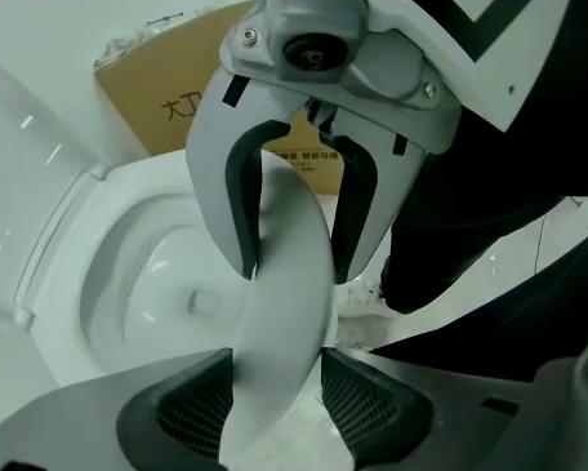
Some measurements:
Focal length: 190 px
Figure out the depth difference between the surface at (x=136, y=154) and the closer surface at (x=215, y=130)
Roughly is fine. Say it as you would aloud.
Five hundred thirty-one millimetres

What distance is the surface at (x=352, y=208) from the camera at? Roughly is fine. Say it as you would aloud.
One hundred nineteen millimetres

Estimate how far the surface at (x=215, y=130) lies from the surface at (x=299, y=258) in the physical scene. Roughly is fine. Say it as you would aloud.
Eighty-three millimetres

